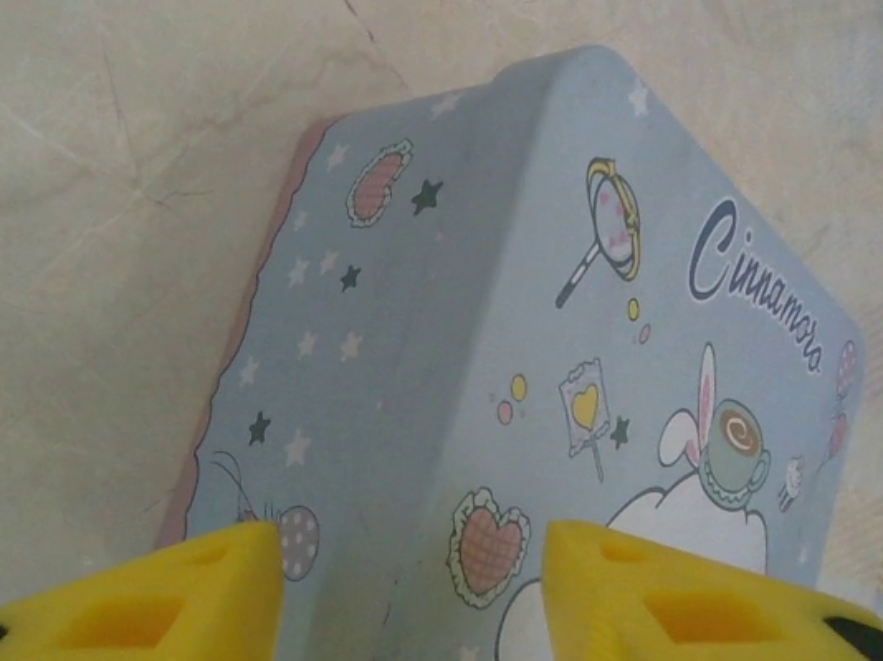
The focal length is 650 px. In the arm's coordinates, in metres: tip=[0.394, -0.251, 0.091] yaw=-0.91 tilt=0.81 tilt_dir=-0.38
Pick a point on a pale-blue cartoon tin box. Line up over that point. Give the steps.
Pale-blue cartoon tin box: at (521, 316)
Spot straight below the gripper: (412, 555)
Error right in the picture ≈ 0.014 m
Error up in the picture ≈ 0.033 m
Picture right, in the arm's axes = (cos(yaw), sin(yaw)) = (cos(-0.91), sin(-0.91)) = (0.614, -0.790)
Picture up, in the arm's axes = (-sin(yaw), cos(yaw)) = (0.790, 0.614)
Move = error right · picture right + error up · picture up = 0.014 · (0.614, -0.790) + 0.033 · (0.790, 0.614) = (0.035, 0.009) m
Target = tip + move = (0.394, -0.251) + (0.035, 0.009) = (0.429, -0.242) m
Length of the move = √(0.035² + 0.009²) = 0.036 m
Lined up to begin with (within 0.02 m)? 0.036 ≥ 0.02, so no
